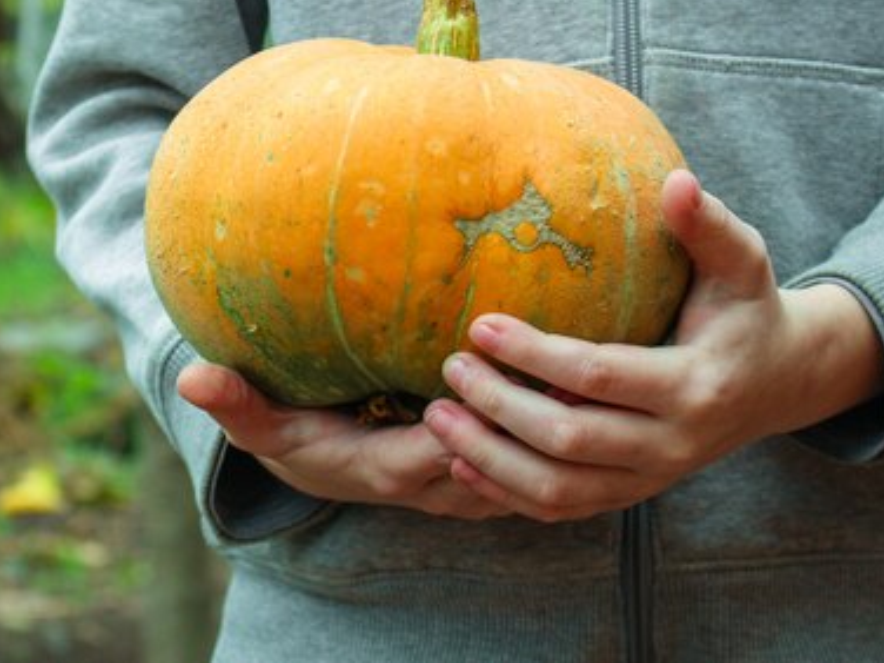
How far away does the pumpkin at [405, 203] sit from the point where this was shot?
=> 903 millimetres.
